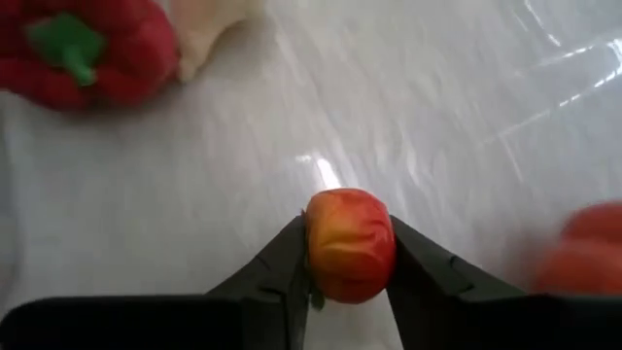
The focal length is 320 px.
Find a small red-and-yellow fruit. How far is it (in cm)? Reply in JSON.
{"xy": [350, 244], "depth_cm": 8.0}
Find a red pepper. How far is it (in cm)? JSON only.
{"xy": [79, 49], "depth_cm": 11.1}
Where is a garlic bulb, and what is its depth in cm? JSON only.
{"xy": [209, 30], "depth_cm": 13.9}
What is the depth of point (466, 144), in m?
0.144
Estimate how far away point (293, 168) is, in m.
0.132
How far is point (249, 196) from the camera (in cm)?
12.8
